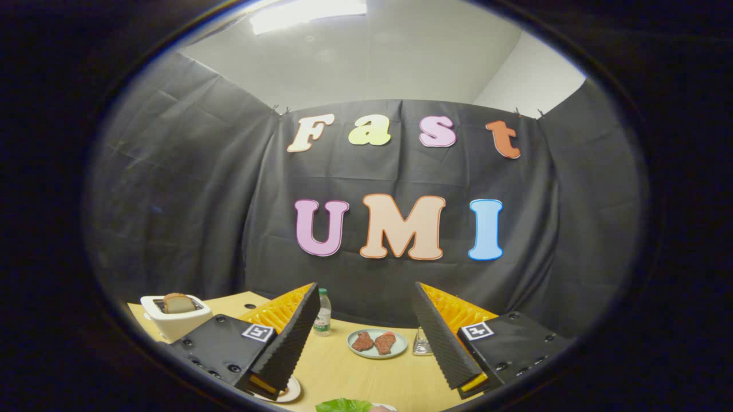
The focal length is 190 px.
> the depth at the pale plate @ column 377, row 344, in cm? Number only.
48
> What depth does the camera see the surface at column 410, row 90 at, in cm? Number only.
166
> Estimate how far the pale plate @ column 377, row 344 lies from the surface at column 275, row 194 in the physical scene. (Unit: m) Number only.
0.99
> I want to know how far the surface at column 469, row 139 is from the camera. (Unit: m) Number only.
0.81
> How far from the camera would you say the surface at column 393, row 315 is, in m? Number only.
0.73
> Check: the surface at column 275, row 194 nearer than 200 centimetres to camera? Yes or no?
Yes
